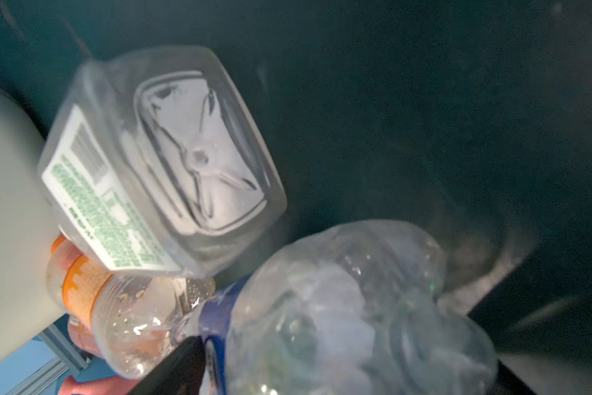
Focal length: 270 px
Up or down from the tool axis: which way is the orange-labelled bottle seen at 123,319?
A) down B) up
A
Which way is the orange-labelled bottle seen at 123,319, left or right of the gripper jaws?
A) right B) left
B
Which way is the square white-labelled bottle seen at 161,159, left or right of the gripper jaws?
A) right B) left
B
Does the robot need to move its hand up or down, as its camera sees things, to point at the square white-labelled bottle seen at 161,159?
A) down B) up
B
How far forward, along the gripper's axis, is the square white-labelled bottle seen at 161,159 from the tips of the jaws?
0.007 m
